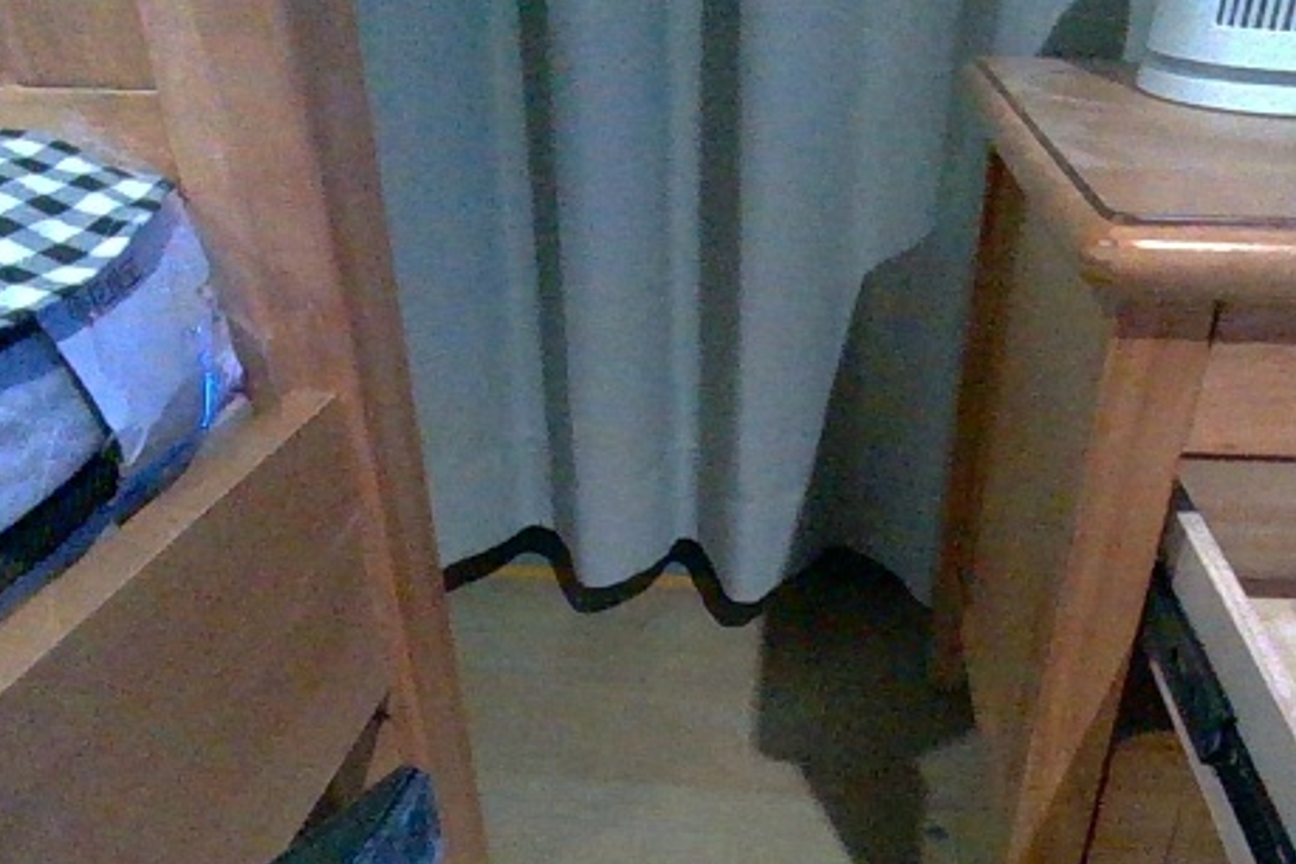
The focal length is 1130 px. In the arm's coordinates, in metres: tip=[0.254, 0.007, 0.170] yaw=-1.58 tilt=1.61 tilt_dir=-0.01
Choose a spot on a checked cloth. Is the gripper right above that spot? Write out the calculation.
Checked cloth: at (4, 210)
Spot straight below the gripper: below the image
Error right in the image ≈ -0.276 m
Error up in the image ≈ 0.318 m
Image right, in the arm's axes = (cos(yaw), sin(yaw)) = (cos(-1.58), sin(-1.58)) = (-0.009, -1.000)
Image up, in the arm's axes = (-sin(yaw), cos(yaw)) = (1.000, -0.009)
Move = error right × image right + error up × image up = -0.276 × (-0.009, -1.000) + 0.318 × (1.000, -0.009) = (0.320, 0.273) m
New position = tip + move = (0.254, 0.007) + (0.320, 0.273) = (0.574, 0.280) m
Distance to move = √(0.320² + 0.273²) = 0.421 m
Lined up (within 0.02 m)? 0.421 ≥ 0.02, so no
